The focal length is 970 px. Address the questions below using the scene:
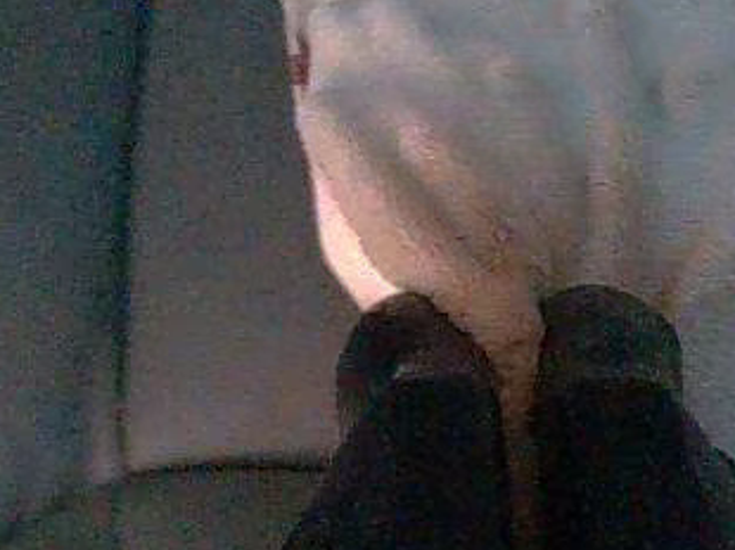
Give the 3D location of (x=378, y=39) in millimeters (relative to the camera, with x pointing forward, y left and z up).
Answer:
(120, -2, 29)

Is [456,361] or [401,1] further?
[401,1]

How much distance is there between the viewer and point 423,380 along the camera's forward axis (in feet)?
0.240

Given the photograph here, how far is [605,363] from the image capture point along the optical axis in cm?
7.8

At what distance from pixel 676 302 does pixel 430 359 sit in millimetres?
40

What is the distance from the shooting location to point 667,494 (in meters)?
0.064

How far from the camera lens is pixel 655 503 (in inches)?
2.49

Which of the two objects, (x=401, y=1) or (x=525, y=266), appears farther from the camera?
(x=401, y=1)

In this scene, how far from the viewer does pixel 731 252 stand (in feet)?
0.353

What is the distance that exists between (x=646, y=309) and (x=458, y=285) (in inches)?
0.70

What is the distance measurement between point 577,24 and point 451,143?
3.3 cm

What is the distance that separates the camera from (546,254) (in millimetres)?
101

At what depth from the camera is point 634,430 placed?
6.9cm

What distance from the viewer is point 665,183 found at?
0.368 ft

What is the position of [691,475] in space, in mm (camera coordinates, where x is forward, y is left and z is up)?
(65, -23, -14)

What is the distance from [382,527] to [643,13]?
0.309ft

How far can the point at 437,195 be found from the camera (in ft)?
0.329

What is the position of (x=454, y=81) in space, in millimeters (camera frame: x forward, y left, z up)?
(113, -10, 23)

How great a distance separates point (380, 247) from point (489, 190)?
0.57 inches
